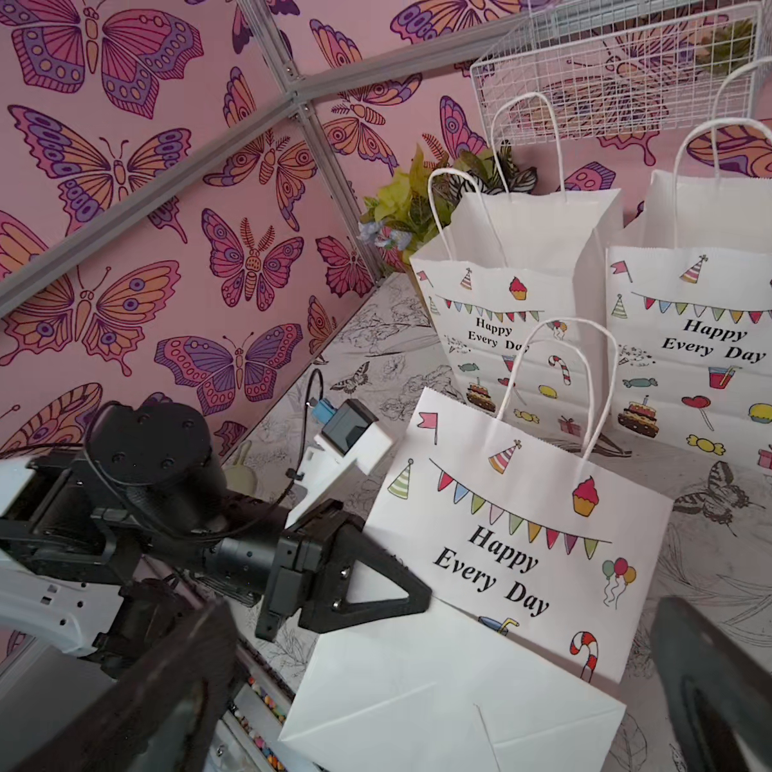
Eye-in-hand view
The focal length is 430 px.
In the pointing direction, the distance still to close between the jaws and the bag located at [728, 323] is 32 centimeters.
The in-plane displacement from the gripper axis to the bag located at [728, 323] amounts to 26 centimeters right and 5 centimeters down.
